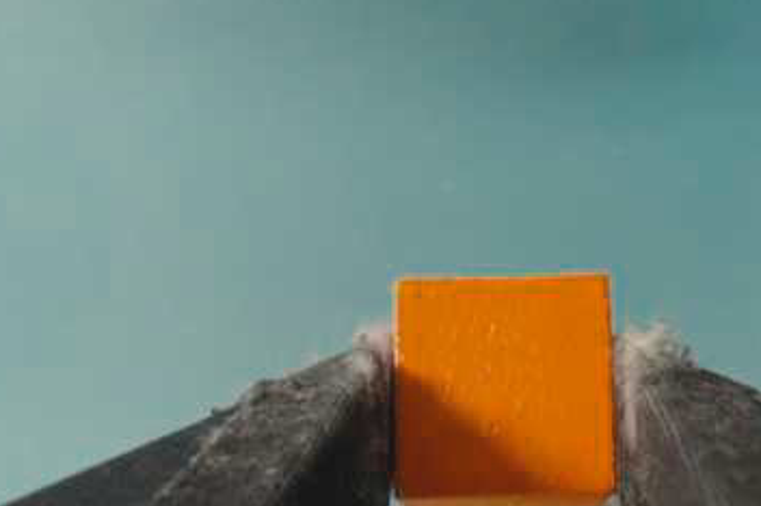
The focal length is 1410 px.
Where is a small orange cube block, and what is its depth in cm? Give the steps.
Pixel: (504, 357)
Endpoints: (394, 396), (610, 390)
Span in the image = √((610 - 394)² + (396 - 390)²) = 216 px
Actual span ≈ 2.1 cm
Distance from the camera = focal length · actual span / span in the image = 1410 · 2.1 / 216 = 13.7 cm
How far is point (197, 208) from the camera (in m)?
0.335
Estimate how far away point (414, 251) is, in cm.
33.2
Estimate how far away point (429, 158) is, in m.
0.332
